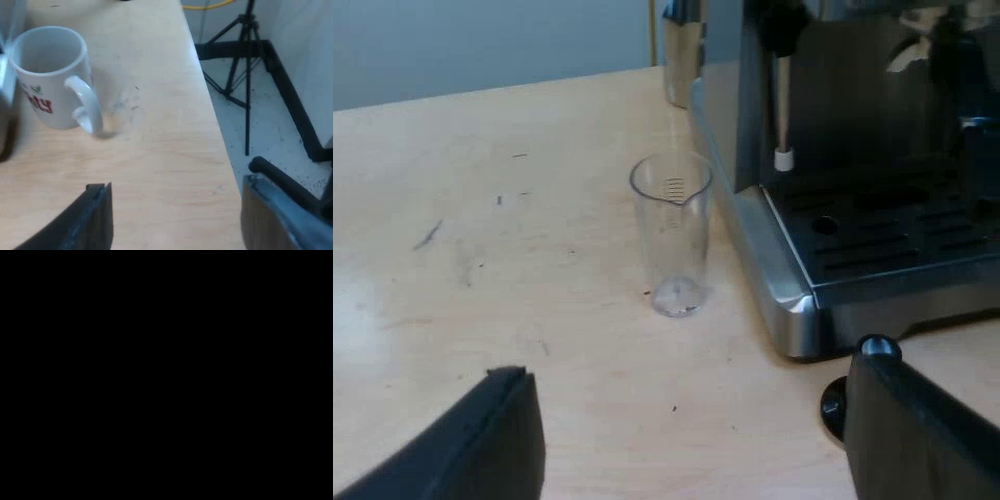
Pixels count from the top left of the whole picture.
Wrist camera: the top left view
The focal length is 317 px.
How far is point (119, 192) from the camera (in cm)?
36.1
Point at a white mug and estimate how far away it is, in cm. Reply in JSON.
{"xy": [49, 73], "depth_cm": 33.3}
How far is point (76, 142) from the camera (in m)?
0.40
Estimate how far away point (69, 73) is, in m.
0.34
